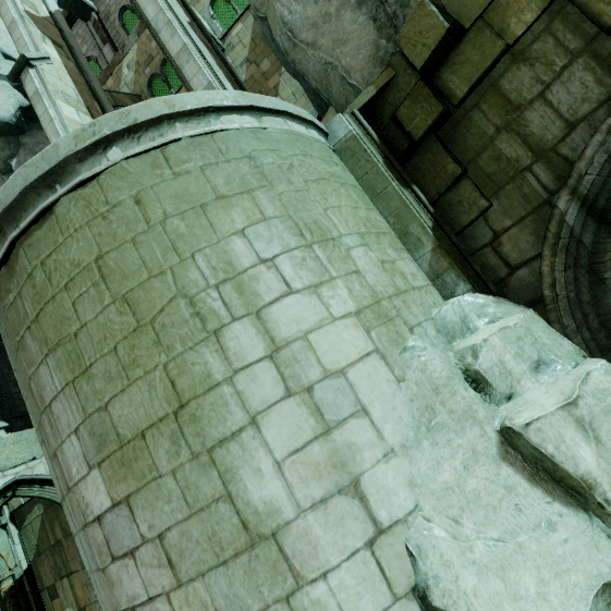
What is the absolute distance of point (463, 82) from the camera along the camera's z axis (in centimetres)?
447

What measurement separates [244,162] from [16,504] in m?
12.4

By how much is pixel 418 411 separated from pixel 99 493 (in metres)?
2.78

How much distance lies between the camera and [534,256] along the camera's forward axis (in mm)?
4347

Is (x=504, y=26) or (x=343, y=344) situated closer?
(x=343, y=344)

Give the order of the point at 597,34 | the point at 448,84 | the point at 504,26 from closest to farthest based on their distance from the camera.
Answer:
the point at 597,34 → the point at 504,26 → the point at 448,84

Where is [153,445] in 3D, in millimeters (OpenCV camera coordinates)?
(-1201, 1114, 2718)

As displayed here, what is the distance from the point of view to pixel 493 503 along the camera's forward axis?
2428 mm

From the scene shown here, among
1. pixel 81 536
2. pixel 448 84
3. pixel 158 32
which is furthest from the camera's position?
pixel 158 32

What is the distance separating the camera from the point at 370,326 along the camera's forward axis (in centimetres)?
308

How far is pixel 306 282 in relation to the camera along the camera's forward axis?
3120 millimetres

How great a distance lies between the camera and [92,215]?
327 centimetres

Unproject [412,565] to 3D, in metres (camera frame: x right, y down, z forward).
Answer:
(0.74, 1.82, 2.33)

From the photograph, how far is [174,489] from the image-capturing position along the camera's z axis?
8.57ft

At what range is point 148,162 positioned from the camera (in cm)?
339

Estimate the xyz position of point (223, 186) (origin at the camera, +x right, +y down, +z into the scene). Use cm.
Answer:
(-77, -111, 337)

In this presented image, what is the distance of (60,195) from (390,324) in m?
3.31

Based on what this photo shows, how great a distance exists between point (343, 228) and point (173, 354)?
6.75ft

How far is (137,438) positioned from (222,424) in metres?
0.74

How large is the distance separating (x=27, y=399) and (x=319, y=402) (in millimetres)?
3260

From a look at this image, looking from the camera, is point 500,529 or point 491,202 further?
point 491,202

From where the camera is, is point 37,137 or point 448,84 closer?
point 448,84

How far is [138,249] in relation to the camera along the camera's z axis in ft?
10.2
